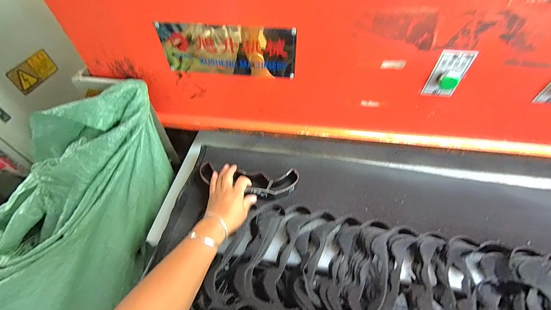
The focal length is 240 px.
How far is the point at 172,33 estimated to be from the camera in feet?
1.584

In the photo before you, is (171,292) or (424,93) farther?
(424,93)

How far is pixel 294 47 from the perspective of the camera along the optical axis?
47.1 cm

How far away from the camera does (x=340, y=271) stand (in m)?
0.471

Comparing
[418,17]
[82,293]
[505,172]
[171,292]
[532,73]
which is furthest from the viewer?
[505,172]

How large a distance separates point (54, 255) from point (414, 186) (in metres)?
0.779

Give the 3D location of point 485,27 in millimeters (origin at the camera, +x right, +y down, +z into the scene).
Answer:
(346, -210, 400)

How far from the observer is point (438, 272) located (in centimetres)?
47.0

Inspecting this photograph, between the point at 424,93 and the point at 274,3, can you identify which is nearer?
the point at 274,3

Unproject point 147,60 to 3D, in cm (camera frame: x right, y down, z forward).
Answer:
(-29.0, -21.4, 54.6)

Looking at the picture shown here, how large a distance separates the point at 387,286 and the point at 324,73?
0.427 metres

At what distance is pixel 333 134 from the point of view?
61.2cm

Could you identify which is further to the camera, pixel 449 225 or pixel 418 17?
pixel 449 225

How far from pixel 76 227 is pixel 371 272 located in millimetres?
598

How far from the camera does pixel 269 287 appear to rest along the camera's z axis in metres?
0.422

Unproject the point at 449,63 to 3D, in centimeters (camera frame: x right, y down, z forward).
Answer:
(32.4, -17.1, 45.1)

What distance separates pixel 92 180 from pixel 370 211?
59.6 centimetres

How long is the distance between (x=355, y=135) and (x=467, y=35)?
27.7 cm

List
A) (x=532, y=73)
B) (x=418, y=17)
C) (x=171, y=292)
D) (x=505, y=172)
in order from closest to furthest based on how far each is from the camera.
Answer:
(x=171, y=292), (x=418, y=17), (x=532, y=73), (x=505, y=172)

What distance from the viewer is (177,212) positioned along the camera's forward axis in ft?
1.779

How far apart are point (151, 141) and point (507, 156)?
881 mm

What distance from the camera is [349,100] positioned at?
1.794 feet

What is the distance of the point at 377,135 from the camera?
23.56 inches
